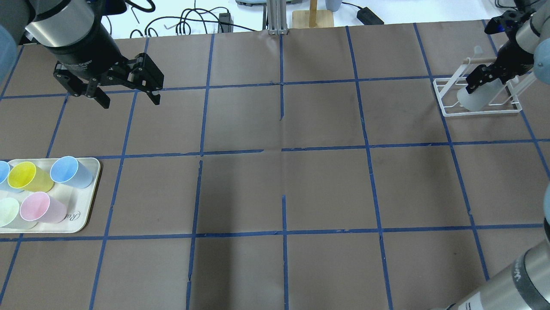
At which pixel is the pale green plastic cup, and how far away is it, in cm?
(10, 213), 80.1 cm
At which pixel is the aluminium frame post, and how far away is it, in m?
(276, 9), 0.972 m
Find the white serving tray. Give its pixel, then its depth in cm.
(78, 203), 84.3 cm
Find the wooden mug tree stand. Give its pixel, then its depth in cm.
(313, 17), 114.2 cm
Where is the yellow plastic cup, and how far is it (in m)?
(24, 175), 0.843 m
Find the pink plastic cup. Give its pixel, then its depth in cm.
(39, 207), 81.0 cm
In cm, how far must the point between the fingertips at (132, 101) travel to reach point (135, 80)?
7.8
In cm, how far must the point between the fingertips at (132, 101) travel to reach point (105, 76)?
8.8
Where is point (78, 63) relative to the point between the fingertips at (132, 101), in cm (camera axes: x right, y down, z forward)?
-0.2, -2.3, -14.5
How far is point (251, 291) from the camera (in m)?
0.733
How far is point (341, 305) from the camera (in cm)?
70.6
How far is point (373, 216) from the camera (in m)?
0.795
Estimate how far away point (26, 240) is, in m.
0.812
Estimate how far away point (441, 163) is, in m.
0.839
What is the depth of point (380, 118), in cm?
90.9
